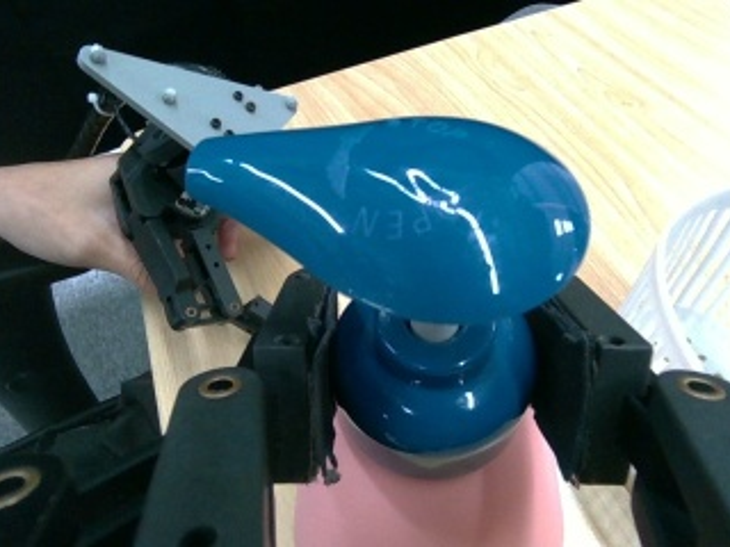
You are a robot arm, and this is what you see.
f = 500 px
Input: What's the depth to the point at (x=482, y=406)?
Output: 3.1 inches.
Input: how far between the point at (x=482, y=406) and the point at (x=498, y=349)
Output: 0.4 inches.
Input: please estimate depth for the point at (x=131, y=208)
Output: 9.8 inches.
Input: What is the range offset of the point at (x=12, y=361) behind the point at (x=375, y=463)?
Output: 12.0 inches.
